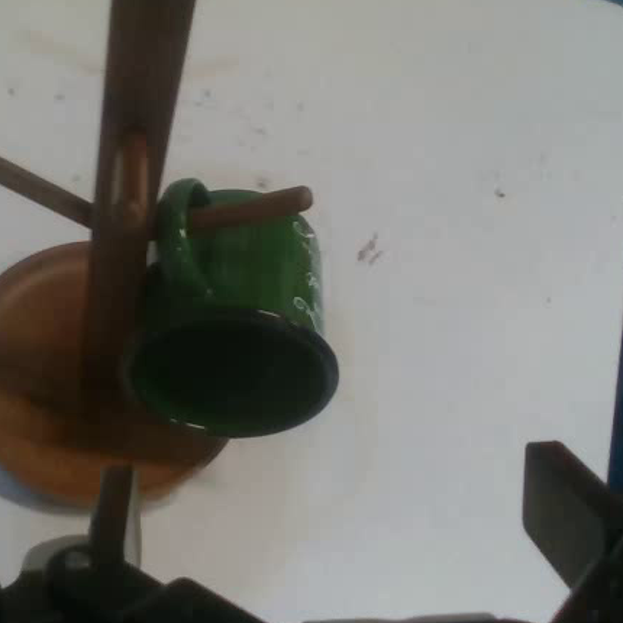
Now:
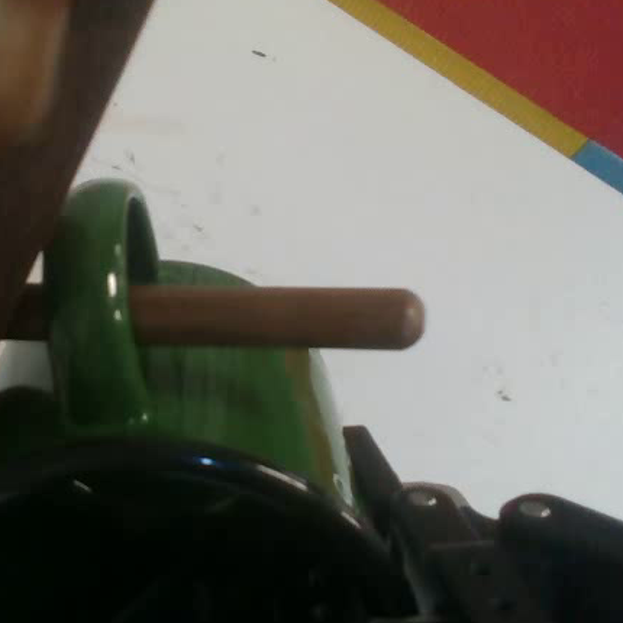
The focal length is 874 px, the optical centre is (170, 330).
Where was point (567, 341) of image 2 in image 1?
[554, 140]
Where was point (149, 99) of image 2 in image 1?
[212, 45]
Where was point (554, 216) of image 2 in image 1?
[545, 40]
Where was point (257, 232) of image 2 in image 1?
[303, 122]
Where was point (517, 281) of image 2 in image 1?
[512, 104]
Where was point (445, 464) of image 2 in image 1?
[454, 250]
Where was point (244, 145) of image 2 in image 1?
[285, 59]
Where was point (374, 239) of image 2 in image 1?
[392, 103]
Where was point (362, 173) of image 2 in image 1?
[379, 52]
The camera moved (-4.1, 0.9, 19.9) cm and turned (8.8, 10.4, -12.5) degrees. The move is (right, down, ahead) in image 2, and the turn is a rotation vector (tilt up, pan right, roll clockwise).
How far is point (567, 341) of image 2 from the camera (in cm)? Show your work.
Same point in image 1: (554, 140)
Lens distortion: small
Without the rotation = (554, 140) rotated by (-8.8, -10.4, 12.5) degrees = (389, 348)
Disparity in x = 389 - 567 = -178 px
Pixels from centre = 389 - 170 = 219 px
Depth = (focal length * move right - pixels from centre * move ahead) / disparity = (874 * (-4.1) - 219 * 19.9) / (-178) = (-3583.4 - 4358.1) / (-178) = -7941.5 / (-178) = 44.6 cm
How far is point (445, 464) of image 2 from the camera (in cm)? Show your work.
Same point in image 1: (454, 250)
Lens distortion: small
Without the rotation = (454, 250) rotated by (-8.8, -10.4, 12.5) degrees = (284, 428)
Disparity in x = 284 - 445 = -161 px
Pixels from centre = 284 - 170 = 114 px
Depth = (focal length * move right - pixels from centre * move ahead) / disparity = (874 * (-4.1) - 114 * 19.9) / (-161) = (-3583.4 - 2268.6) / (-161) = -5852 / (-161) = 36.3 cm
